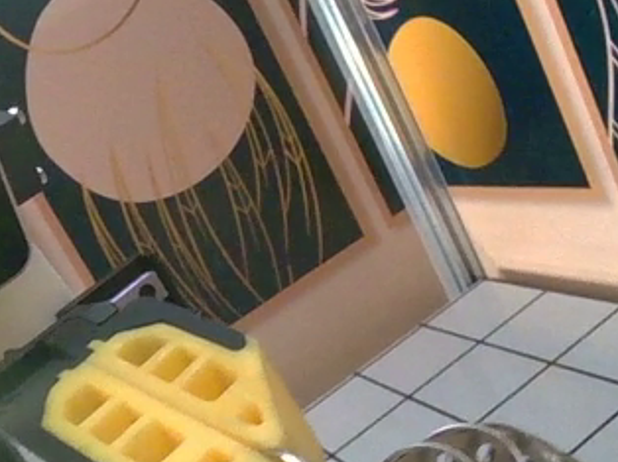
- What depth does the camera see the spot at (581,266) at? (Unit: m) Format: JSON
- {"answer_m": 0.85}
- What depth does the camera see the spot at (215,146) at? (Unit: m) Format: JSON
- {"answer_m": 0.87}
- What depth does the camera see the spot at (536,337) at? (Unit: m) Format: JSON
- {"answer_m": 0.80}
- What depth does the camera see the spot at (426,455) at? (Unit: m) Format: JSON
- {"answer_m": 0.15}
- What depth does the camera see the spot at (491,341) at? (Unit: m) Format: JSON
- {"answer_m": 0.83}
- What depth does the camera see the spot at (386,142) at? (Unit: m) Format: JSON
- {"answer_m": 0.96}
